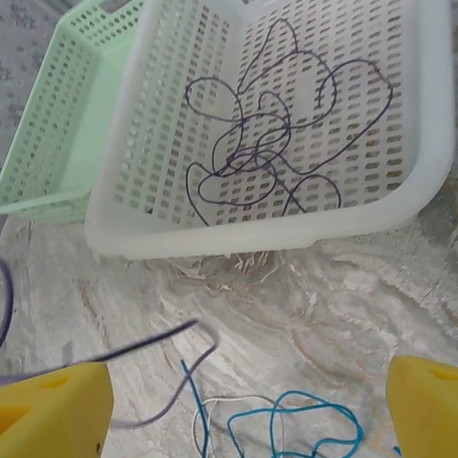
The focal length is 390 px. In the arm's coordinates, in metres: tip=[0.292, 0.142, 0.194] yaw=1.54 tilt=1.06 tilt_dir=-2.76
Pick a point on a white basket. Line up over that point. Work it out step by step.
White basket: at (197, 32)
Where the gripper would land: (429, 408)
Offset right in the image: about -0.133 m
Offset up in the image: about 0.360 m
Image right, in the arm's axes = (cos(yaw), sin(yaw)) = (cos(1.54), sin(1.54)) = (0.031, 1.000)
Image up, in the arm's axes = (-sin(yaw), cos(yaw)) = (-1.000, 0.031)
Move = offset right * image right + offset up * image up = -0.133 * (0.031, 1.000) + 0.360 * (-1.000, 0.031) = (-0.364, -0.122) m
New position = tip + move = (0.292, 0.142) + (-0.364, -0.122) = (-0.072, 0.020) m
Distance to move = sqrt((-0.364)^2 + (-0.122)^2) = 0.384 m
Already lined up (within 0.02 m)? 0.384 >= 0.02, so no
